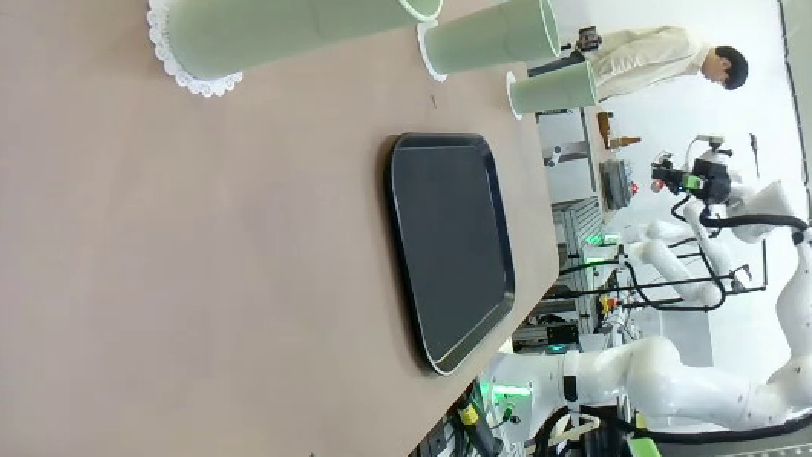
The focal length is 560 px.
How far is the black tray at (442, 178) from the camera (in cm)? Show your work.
Actual size: about 27.7 cm
Edge pixels: (433, 135), (470, 350)
Size in pixels = sqrt((470 - 433)^2 + (350 - 135)^2) = 218 px
Depth = focal length * actual size / size in pixels = 560 * 27.7 / 218 = 71.2 cm
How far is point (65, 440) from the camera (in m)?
0.199
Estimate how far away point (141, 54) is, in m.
0.267
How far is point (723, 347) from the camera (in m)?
3.588
